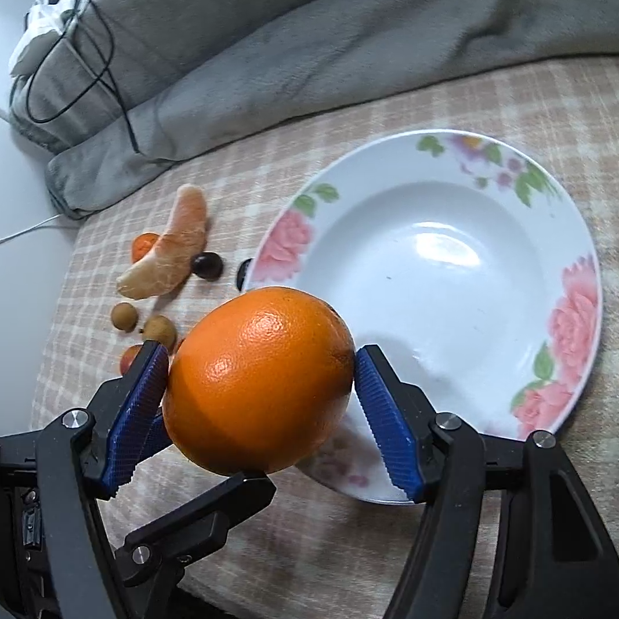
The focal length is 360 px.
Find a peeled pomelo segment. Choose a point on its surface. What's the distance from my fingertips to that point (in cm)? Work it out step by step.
Where the fingertips would meet: at (260, 356), depth ≈ 12.9 cm
Peeled pomelo segment: at (163, 267), depth ≈ 27.9 cm
Ahead = object depth - fingertip depth = 27.9 - 12.9 = 15.0 cm
Right of the fingertips ≈ -7.6 cm
Down from the fingertips ≈ -2.9 cm
Distance = √(ahead² + right² + down²) = √(15.0² + (-7.6)² + (-2.9)²) = 17.1 cm
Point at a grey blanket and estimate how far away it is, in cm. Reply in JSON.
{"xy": [357, 28], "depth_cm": 21.5}
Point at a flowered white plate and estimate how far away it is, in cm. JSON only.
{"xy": [450, 251], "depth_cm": 16.3}
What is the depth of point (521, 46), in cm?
16.0
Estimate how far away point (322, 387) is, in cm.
10.0
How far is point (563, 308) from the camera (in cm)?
10.2
